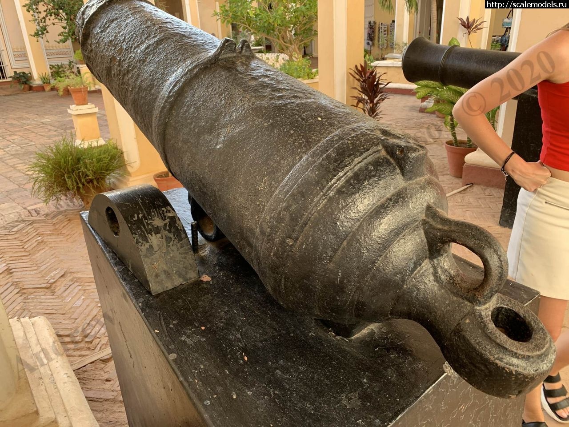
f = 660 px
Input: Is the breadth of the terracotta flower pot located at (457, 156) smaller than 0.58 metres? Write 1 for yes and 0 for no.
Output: 1
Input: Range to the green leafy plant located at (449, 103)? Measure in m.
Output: 4.73 metres.
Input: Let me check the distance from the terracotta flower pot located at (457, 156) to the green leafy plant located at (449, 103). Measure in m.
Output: 0.39 metres.
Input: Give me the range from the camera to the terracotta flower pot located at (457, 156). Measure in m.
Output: 4.73 metres.
